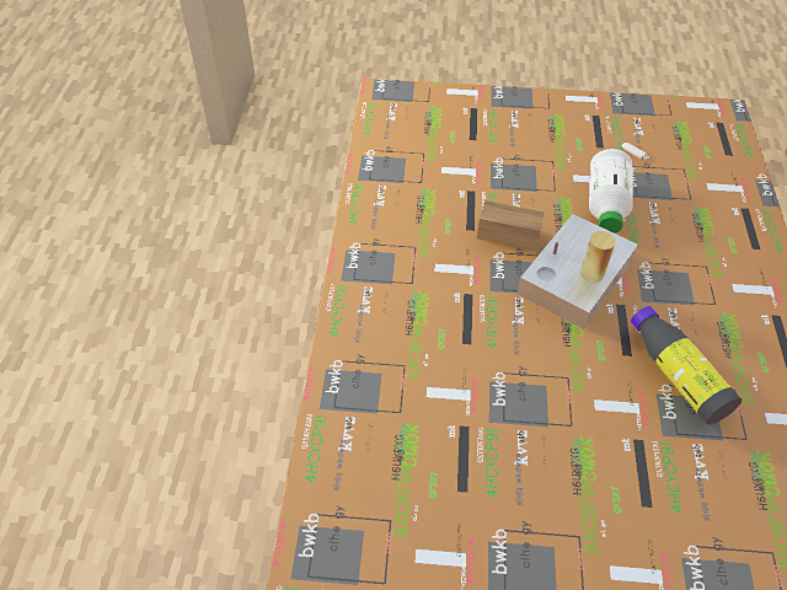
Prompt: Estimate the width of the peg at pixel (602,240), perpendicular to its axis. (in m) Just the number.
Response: 0.030

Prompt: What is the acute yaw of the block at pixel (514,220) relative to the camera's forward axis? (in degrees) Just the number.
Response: 74

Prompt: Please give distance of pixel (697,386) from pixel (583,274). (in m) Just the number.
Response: 0.190

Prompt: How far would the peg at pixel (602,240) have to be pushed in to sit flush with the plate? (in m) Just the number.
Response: 0.060

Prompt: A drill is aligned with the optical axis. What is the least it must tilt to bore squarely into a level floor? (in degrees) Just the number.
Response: 39

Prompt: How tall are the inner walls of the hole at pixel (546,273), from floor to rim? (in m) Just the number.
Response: 0.007

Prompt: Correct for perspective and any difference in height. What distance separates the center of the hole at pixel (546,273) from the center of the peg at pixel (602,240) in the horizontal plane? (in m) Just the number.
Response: 0.057

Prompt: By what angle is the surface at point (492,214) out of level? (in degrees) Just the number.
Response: 2

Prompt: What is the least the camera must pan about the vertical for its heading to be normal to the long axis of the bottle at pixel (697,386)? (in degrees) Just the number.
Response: 65

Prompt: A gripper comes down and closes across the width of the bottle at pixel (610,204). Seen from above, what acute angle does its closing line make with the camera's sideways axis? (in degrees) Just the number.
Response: 10

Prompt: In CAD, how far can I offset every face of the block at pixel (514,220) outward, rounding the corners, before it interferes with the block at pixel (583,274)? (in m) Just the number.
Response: 0.017

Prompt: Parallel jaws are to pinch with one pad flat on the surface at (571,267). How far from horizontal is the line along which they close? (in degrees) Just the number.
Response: 90

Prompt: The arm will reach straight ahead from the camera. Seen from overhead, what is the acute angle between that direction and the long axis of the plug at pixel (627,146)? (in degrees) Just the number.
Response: 44

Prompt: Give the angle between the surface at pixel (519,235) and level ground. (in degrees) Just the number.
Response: 90

